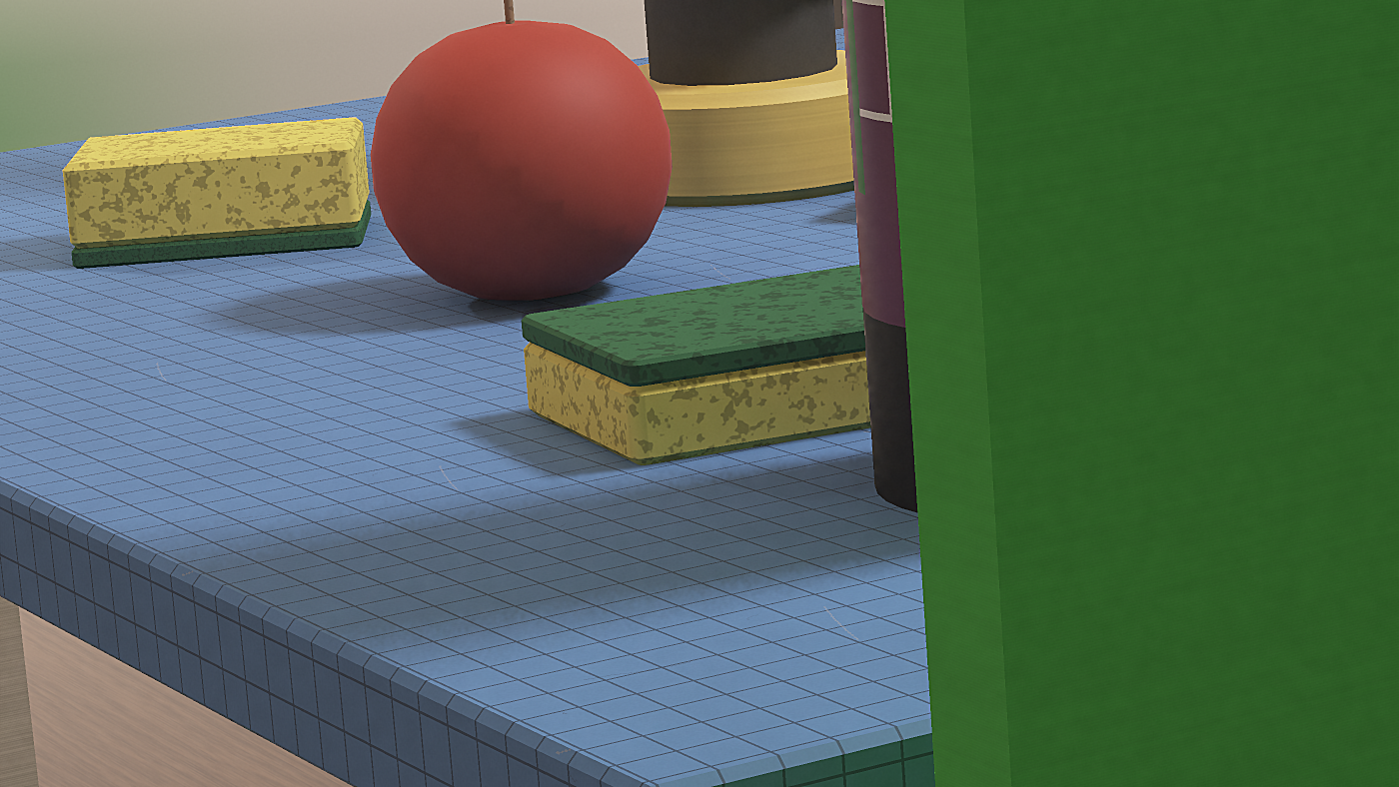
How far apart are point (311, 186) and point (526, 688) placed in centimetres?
50.0

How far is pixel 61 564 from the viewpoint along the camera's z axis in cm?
93.5

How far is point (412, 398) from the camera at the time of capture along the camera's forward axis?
1024 mm

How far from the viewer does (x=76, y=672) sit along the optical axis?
13.837ft

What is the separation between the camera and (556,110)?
110.2cm

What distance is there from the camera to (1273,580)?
59.2 centimetres

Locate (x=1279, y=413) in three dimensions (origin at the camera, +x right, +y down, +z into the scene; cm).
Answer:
(8.3, 0.3, 58.8)

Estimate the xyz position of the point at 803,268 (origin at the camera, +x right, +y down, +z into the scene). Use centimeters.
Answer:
(2.9, -3.5, 115.9)

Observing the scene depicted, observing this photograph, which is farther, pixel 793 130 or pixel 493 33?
pixel 793 130

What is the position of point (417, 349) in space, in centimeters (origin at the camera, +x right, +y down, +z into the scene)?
(-7.4, -1.2, 108.6)

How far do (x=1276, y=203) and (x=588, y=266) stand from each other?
0.548m

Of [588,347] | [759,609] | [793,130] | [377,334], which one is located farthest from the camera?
[793,130]

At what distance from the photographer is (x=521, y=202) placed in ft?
3.610

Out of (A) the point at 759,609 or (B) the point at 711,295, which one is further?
(B) the point at 711,295

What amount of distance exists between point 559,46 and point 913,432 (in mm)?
547

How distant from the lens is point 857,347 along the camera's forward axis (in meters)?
0.947

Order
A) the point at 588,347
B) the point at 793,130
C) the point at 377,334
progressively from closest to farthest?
the point at 588,347
the point at 377,334
the point at 793,130

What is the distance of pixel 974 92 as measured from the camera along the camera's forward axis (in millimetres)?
555

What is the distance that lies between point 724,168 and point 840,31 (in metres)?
0.410

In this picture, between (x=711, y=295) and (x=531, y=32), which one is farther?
(x=531, y=32)

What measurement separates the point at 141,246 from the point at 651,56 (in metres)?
0.175

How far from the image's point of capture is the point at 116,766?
3882 mm
